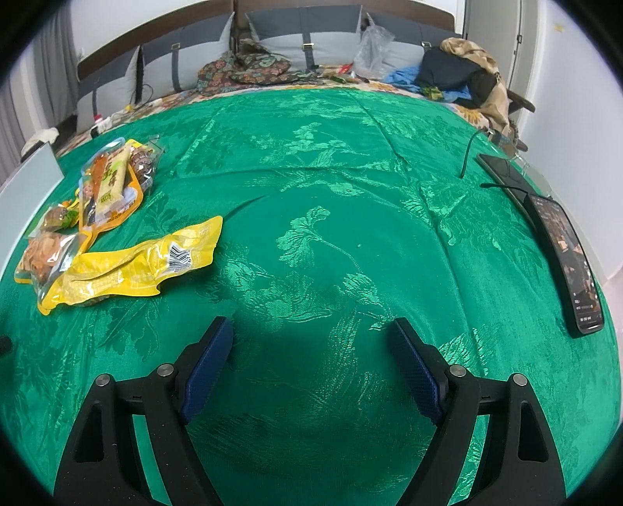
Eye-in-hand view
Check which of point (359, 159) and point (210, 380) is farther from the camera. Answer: Of point (359, 159) and point (210, 380), the camera is farther from point (359, 159).
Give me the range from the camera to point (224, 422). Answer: The camera depth at point (224, 422) is 8.7 centimetres.
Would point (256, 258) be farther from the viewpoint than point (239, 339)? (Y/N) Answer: Y.
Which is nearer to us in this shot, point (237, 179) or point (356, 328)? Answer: From the camera's viewpoint, the closer of point (237, 179) and point (356, 328) is point (356, 328).
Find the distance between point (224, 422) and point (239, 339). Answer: Between point (224, 422) and point (239, 339), the distance is 4.4 centimetres.
